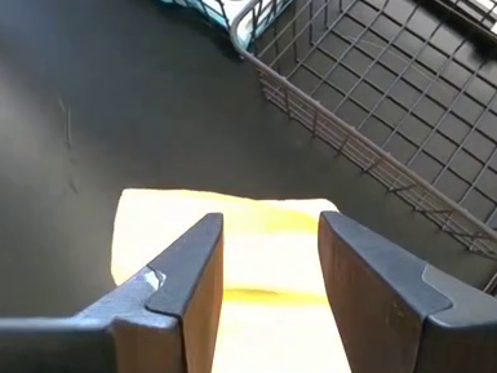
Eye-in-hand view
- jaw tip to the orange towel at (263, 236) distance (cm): 25.2
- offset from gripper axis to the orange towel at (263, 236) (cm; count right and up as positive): 0.8, -12.8
